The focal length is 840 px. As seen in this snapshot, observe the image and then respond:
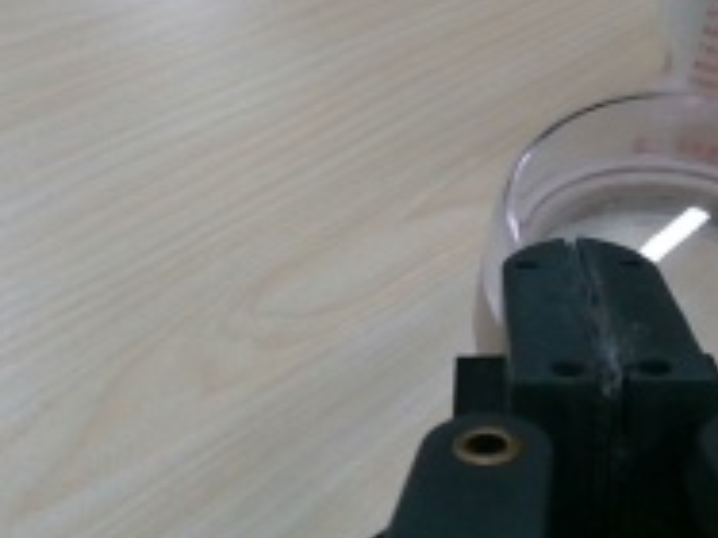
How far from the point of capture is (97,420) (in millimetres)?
250

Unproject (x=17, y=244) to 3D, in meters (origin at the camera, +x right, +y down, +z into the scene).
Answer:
(-0.113, -0.009, 0.305)

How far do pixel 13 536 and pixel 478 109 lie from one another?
237mm

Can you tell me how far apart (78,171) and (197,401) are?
12.4 centimetres

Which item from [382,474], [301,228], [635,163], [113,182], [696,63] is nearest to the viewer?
[635,163]

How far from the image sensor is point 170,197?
32.2 cm

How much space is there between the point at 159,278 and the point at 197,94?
11.3cm

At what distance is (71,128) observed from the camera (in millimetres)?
354

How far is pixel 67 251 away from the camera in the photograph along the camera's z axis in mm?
302

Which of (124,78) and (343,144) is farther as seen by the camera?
(124,78)

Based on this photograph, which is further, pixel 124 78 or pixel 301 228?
pixel 124 78

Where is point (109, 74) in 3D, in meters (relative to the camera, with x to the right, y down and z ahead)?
(-0.106, -0.085, 0.385)

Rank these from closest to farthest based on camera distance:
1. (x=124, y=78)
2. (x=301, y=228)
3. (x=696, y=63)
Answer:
(x=696, y=63), (x=301, y=228), (x=124, y=78)

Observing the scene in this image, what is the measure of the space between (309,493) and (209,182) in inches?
5.58

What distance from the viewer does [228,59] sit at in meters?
0.394

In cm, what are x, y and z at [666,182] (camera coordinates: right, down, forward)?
(6.6, -1.9, 17.1)

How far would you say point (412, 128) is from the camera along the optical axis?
35.2 centimetres

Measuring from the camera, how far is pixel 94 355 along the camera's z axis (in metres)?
0.267

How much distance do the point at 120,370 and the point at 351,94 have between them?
0.547ft

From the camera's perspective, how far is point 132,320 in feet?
0.910

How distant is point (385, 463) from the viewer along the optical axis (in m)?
0.235

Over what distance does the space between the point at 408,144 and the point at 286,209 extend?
6.2 centimetres
